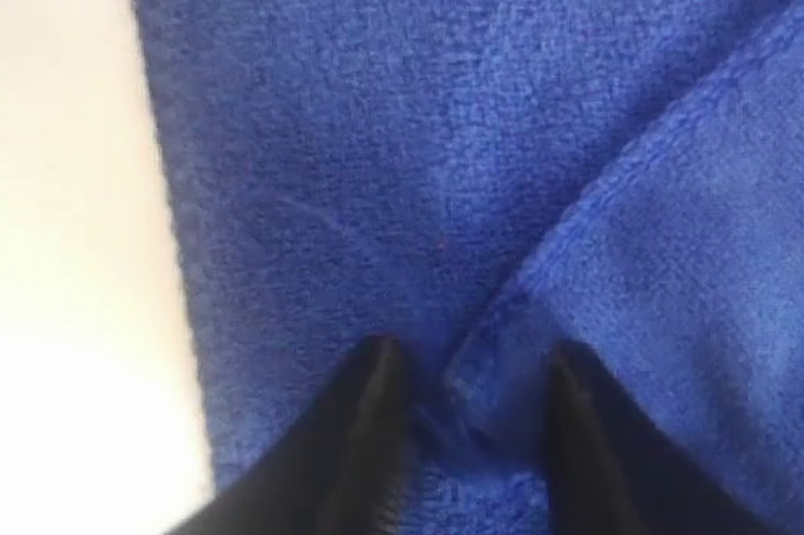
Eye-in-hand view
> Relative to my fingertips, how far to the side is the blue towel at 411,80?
left: 0.9 cm
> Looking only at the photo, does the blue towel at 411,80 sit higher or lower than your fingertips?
higher
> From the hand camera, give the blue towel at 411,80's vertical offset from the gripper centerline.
up: 4.5 cm
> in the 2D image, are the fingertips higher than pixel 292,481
yes
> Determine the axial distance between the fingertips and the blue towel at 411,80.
2.0 cm
